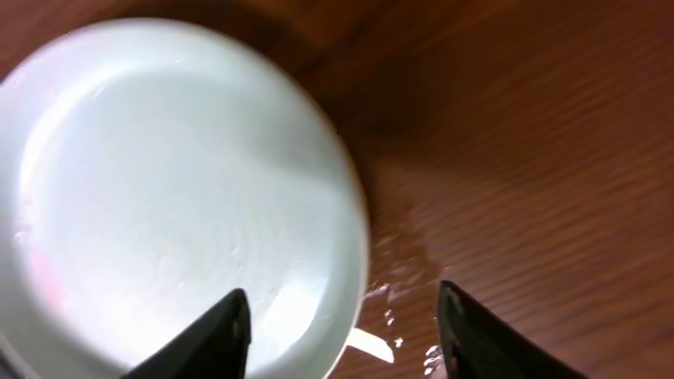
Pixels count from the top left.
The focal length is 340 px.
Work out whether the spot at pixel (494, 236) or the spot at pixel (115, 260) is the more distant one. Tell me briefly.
The spot at pixel (115, 260) is the more distant one.

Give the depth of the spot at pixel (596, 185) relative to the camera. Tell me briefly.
0.141 m from the camera.

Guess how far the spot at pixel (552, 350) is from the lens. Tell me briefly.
Close to 0.153 m.

